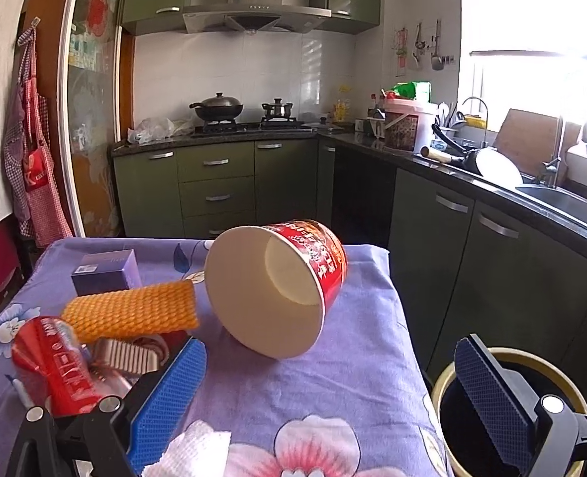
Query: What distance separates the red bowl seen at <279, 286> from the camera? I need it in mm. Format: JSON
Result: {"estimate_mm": 364}
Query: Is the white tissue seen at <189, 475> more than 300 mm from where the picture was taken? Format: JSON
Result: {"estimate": false}
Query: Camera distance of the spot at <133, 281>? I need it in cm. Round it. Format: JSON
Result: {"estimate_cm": 34}
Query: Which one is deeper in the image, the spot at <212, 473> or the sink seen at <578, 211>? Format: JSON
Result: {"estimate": "sink seen at <578, 211>"}
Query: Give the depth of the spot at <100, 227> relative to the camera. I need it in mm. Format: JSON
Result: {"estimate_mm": 1414}
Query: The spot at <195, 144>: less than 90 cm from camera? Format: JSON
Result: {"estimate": false}
